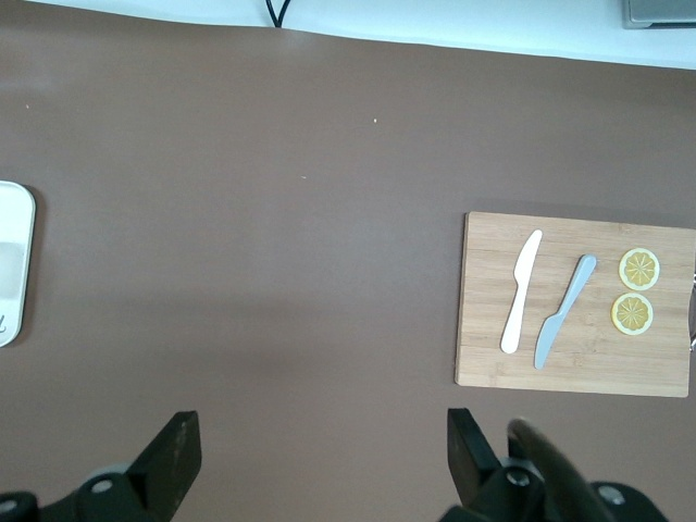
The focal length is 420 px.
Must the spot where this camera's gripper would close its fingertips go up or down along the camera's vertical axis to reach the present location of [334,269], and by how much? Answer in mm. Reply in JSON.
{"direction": "up", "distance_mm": 51}

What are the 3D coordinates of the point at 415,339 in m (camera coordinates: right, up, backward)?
(0.091, -0.107, -0.582)

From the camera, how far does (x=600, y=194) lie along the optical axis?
59.8 centimetres

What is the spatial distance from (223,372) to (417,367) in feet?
0.87

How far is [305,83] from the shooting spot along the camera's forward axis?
0.58 meters

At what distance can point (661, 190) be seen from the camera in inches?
23.72

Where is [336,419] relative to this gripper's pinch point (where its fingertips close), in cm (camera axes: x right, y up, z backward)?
(-0.8, -15.5, -41.1)

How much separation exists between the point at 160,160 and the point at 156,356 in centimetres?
26.6

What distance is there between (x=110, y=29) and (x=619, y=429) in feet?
2.96

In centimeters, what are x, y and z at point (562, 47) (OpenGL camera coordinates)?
(30.7, 31.1, -60.2)

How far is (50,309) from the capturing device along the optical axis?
22.07 inches

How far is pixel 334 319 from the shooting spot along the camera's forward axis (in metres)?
0.58

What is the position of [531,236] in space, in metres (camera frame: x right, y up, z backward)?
(0.248, 0.036, -0.576)

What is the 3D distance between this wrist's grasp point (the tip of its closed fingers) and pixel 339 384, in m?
0.43

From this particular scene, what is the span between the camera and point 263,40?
1.909 ft

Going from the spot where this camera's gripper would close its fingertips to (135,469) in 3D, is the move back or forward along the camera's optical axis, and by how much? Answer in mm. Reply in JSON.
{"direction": "back", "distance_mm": 50}

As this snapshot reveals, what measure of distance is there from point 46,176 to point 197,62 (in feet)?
0.84

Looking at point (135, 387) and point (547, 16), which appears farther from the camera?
point (547, 16)

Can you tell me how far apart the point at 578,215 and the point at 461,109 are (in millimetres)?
225

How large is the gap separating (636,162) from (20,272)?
0.87 metres

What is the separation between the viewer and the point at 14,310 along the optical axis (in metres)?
0.55

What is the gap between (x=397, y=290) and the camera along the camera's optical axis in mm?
582

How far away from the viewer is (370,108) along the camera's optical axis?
1.923 feet
